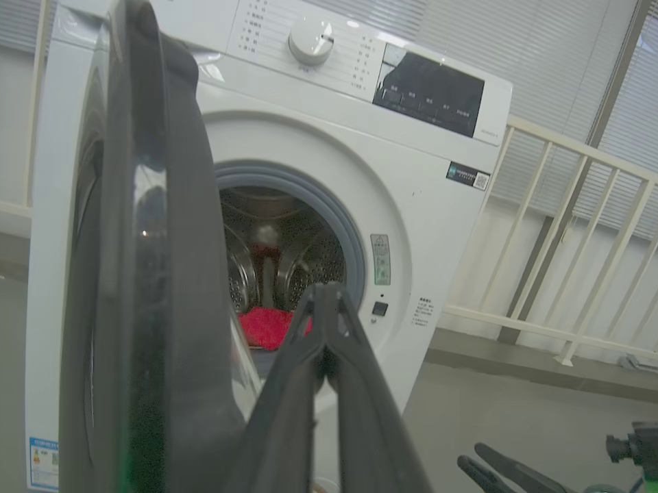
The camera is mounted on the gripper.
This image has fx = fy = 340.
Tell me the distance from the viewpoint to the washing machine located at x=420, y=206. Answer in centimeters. Approx. 46.3 cm.
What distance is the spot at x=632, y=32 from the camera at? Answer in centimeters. Approx. 143.9 cm.
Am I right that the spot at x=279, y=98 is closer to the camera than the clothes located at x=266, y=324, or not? Yes.
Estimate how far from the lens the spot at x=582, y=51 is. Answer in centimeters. Approx. 144.7 cm.
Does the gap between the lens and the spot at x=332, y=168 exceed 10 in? Yes.
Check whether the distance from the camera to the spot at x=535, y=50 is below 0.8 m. No.
